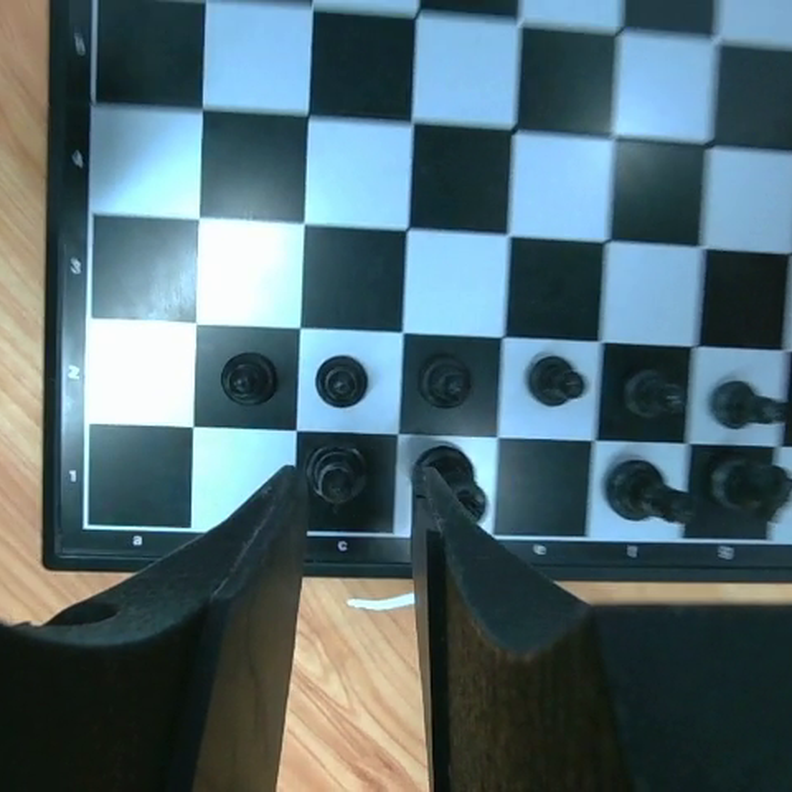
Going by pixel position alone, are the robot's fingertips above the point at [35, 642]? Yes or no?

Yes.

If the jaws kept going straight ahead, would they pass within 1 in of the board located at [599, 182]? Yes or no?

No.

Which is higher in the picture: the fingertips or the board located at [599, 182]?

The board located at [599, 182].

